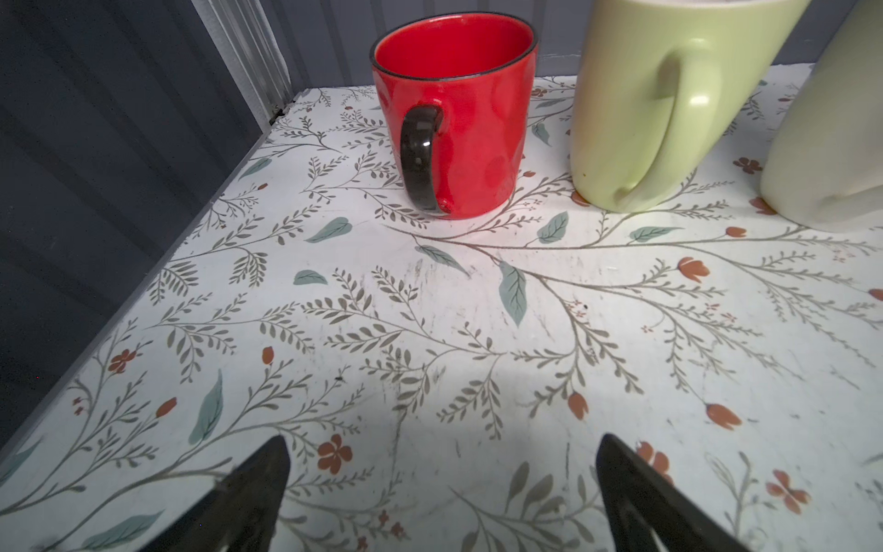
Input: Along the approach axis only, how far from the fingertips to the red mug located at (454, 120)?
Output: 104 mm
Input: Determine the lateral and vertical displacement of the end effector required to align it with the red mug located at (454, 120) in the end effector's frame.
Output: 8 mm right; 83 mm up
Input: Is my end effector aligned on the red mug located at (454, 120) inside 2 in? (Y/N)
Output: N
